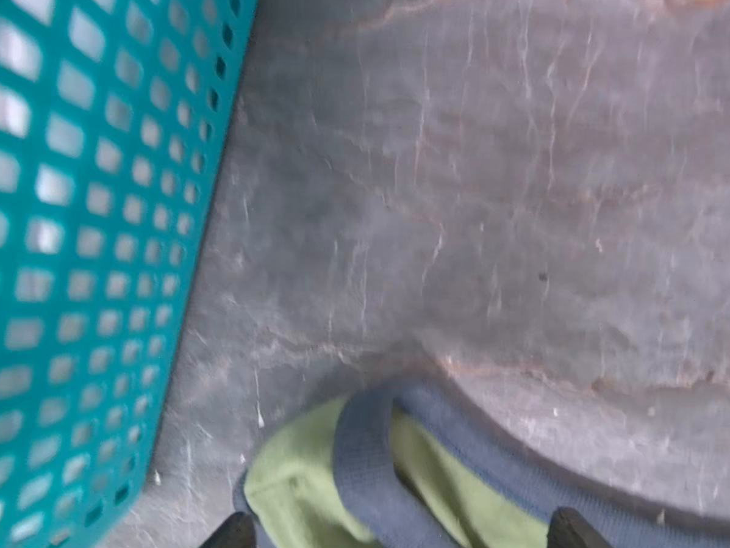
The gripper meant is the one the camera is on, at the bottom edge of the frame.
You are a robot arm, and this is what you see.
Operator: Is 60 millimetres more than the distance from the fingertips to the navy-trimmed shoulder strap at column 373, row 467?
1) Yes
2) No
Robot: 1
